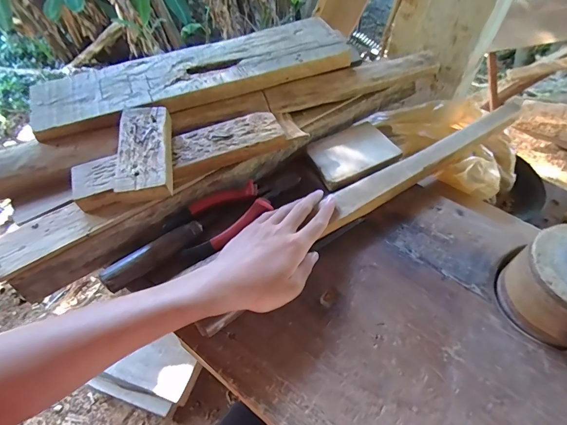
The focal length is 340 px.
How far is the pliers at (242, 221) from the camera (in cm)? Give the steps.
Opposite edges: (191, 264), (279, 177)
Actual span across the line of sight ≈ 16.2 cm
Apparent span = √((279 − 191)² + (264 − 177)²) = 124 px
Depth = focal length × actual span / apparent span = 340 × 16.2 / 124 = 44.4 cm
